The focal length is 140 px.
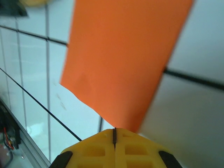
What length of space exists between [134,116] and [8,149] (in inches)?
17.62

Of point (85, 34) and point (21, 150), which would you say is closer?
point (85, 34)

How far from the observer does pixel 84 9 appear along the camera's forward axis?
0.371 feet

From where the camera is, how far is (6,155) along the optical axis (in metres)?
0.384

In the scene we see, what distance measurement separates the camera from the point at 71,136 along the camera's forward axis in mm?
166

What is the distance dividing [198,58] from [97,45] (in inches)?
2.82

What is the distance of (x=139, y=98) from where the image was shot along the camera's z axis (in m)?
0.095

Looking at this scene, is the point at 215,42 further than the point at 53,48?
No

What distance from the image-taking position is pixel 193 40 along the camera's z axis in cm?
6.8

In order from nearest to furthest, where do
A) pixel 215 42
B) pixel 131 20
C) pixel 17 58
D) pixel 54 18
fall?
pixel 215 42 → pixel 131 20 → pixel 54 18 → pixel 17 58

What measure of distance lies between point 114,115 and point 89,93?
33mm

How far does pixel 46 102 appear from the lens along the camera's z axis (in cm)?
19.5

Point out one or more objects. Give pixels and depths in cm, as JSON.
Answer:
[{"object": "paper", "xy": [122, 59], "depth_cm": 9.8}]

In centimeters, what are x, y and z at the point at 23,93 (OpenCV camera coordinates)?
(-16.3, 1.4, 25.4)

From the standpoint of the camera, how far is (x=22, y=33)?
206 millimetres

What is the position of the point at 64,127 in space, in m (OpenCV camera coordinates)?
(-0.060, 0.053, 0.173)

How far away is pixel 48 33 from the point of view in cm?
15.8

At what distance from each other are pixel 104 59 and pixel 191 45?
61 mm
